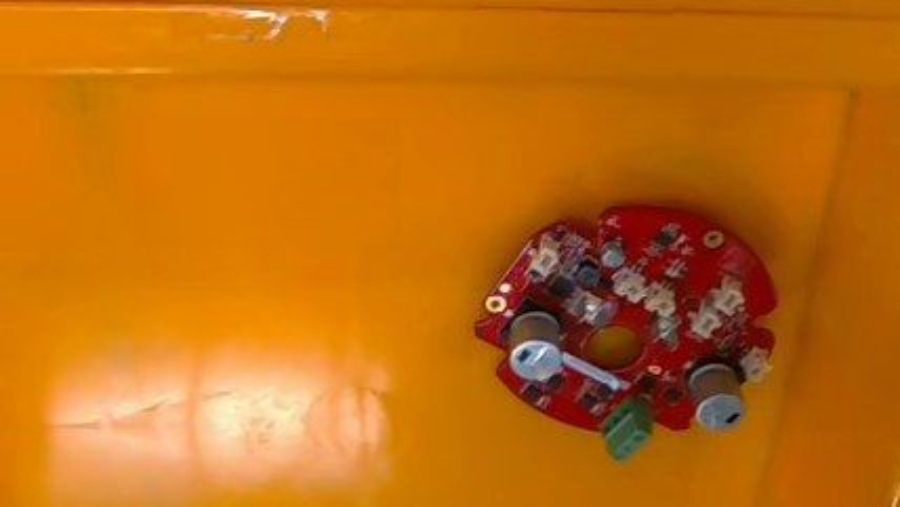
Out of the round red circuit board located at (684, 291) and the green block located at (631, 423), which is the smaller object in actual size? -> green block
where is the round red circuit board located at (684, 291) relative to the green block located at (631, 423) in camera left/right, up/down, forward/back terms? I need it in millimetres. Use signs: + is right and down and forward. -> (13, -45, -17)
